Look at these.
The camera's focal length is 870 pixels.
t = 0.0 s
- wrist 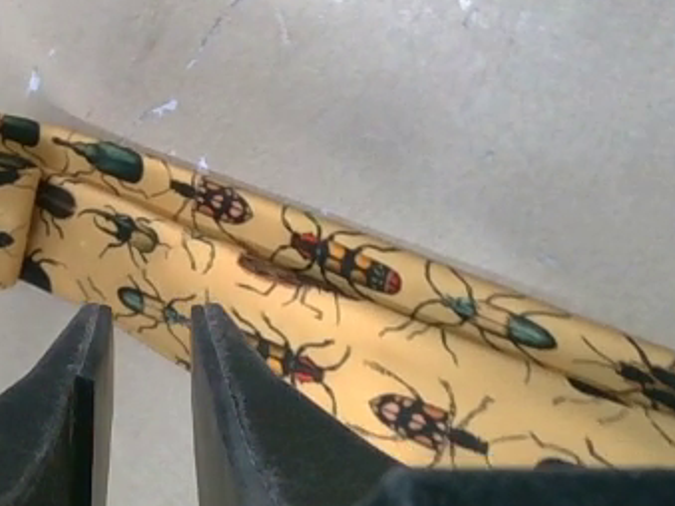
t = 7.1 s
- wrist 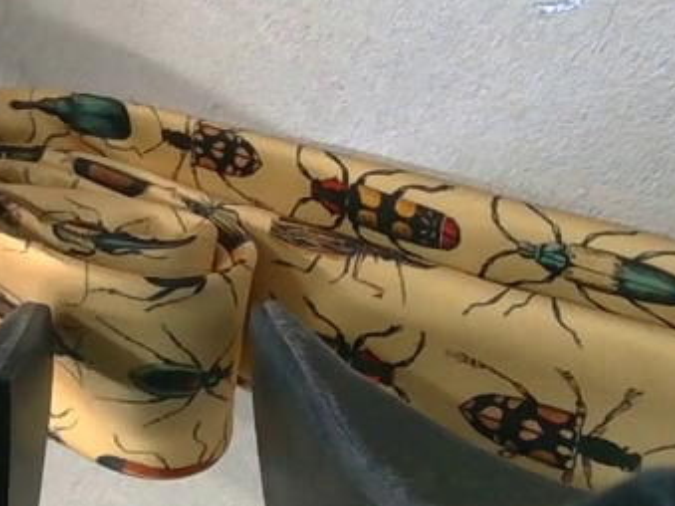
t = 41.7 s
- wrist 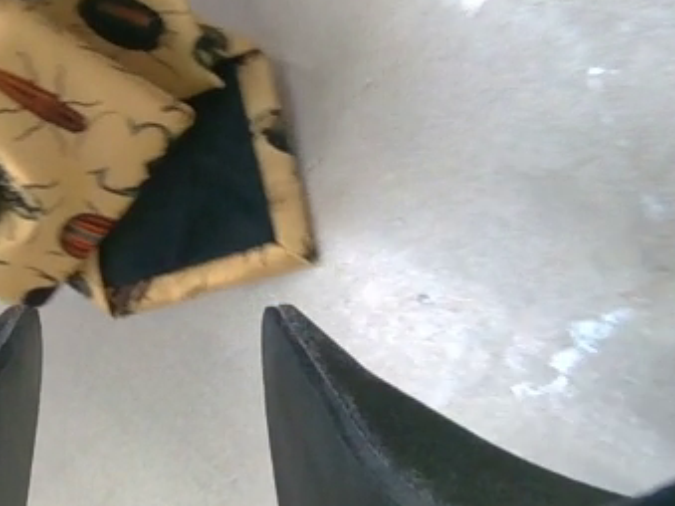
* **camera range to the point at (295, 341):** 12.1 centimetres
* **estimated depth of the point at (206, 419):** 25.3 centimetres
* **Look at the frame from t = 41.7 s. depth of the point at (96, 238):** 19.2 centimetres
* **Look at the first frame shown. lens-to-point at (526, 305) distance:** 19.5 centimetres
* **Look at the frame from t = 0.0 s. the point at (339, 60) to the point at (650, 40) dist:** 6.7 centimetres
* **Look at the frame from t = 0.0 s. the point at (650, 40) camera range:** 18.4 centimetres
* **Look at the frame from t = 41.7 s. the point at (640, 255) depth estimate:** 17.7 centimetres
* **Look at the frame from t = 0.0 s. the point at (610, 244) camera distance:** 19.2 centimetres
